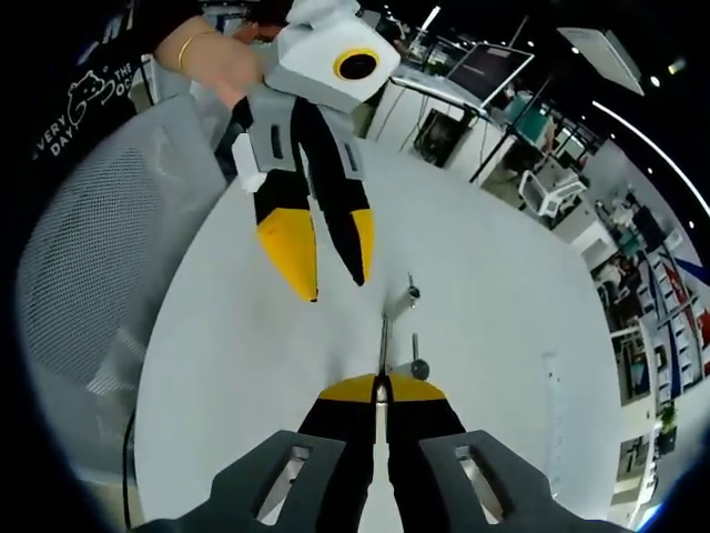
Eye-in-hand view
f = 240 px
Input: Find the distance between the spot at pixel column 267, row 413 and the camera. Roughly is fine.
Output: approximately 0.17 meters
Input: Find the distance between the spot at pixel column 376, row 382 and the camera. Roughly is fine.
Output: approximately 0.10 meters
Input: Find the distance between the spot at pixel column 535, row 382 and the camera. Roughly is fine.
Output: approximately 0.28 meters
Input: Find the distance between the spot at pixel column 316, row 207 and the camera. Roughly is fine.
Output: approximately 0.32 meters
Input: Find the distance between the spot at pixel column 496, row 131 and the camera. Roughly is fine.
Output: approximately 1.52 meters
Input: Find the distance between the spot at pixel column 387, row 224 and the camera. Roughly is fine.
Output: approximately 0.35 meters
